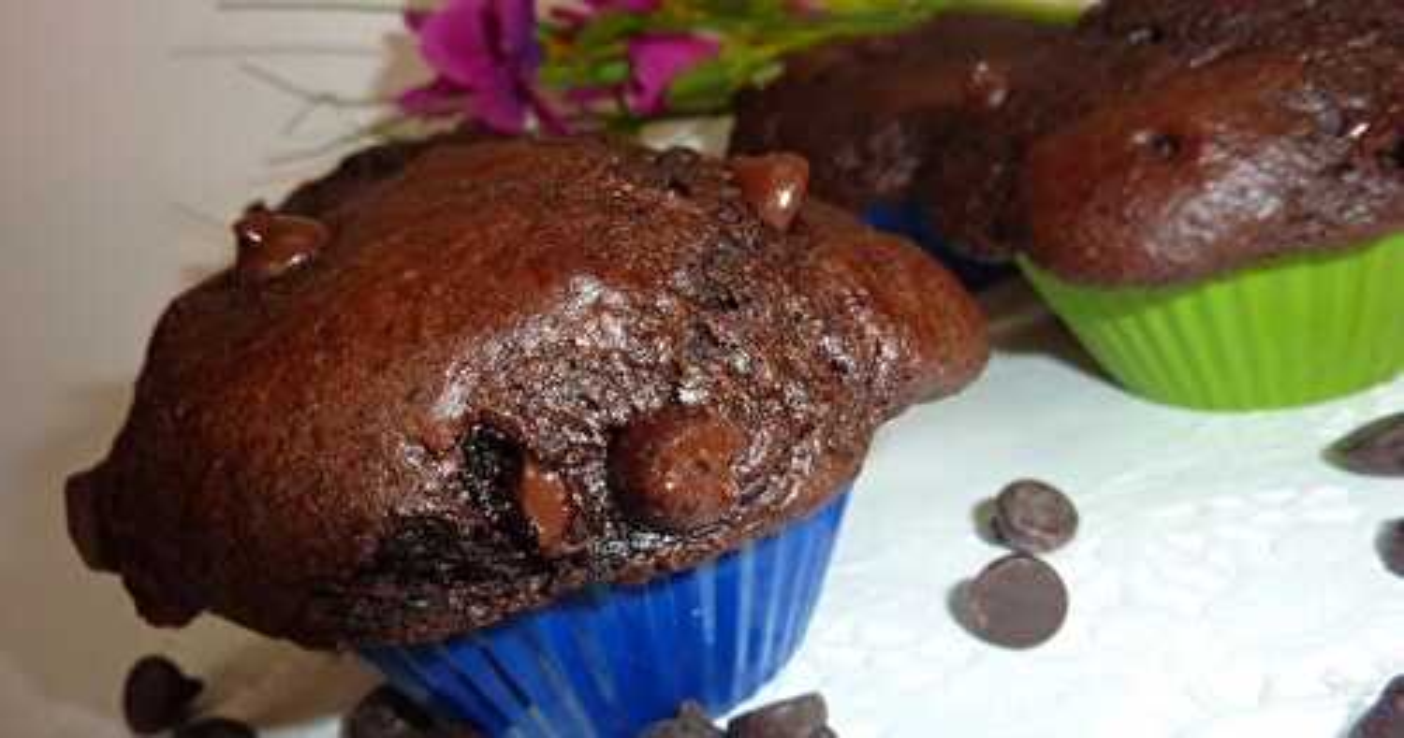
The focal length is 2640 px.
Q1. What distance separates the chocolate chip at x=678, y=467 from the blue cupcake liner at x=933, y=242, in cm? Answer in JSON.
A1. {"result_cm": 10.7}

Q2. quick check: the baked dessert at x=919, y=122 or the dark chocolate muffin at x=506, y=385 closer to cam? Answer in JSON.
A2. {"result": "dark chocolate muffin"}

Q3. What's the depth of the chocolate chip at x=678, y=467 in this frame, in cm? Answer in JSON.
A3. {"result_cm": 25.7}

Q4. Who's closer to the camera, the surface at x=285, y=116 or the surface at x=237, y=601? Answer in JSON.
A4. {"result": "surface at x=237, y=601"}

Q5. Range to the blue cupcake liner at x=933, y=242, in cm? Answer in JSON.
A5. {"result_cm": 35.5}

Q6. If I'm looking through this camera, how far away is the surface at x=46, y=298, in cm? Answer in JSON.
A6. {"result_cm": 38.9}

